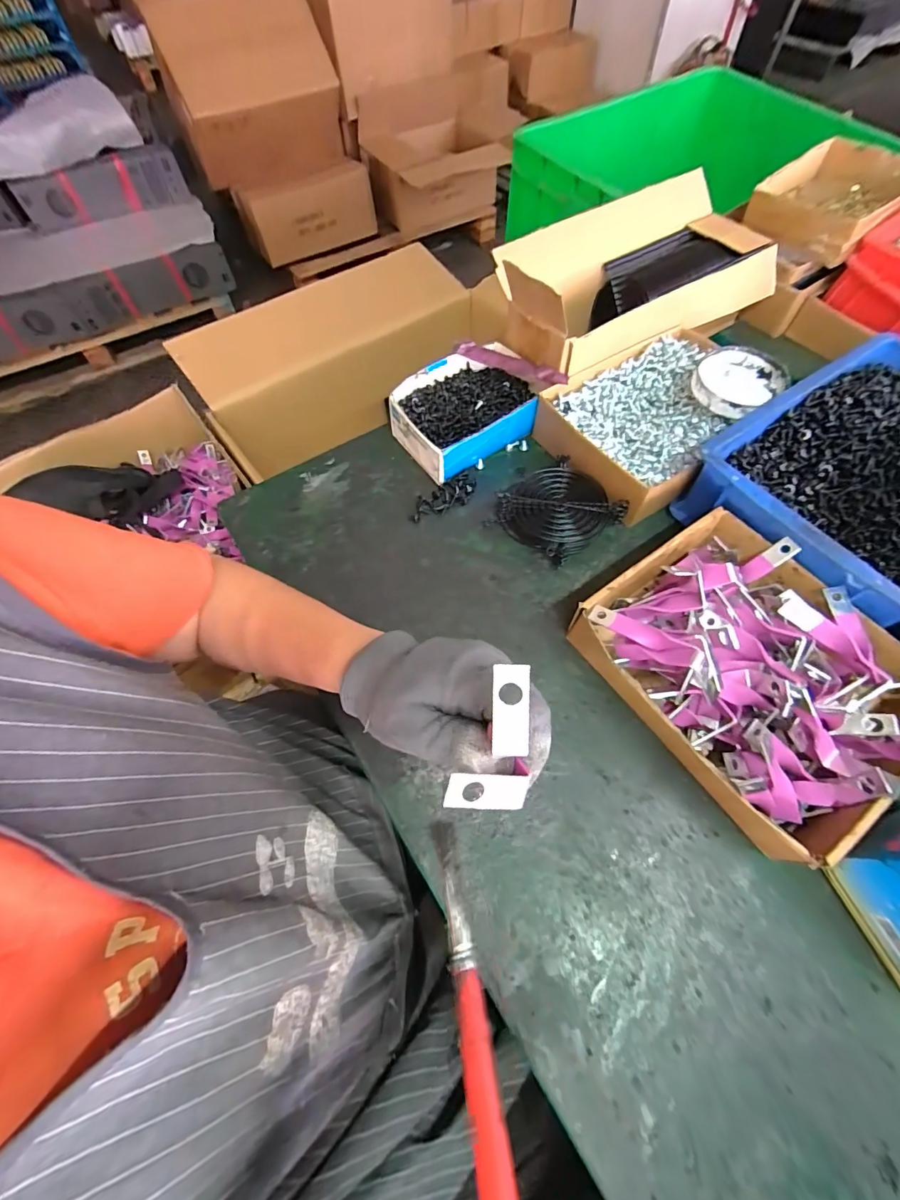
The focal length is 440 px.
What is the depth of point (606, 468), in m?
0.443
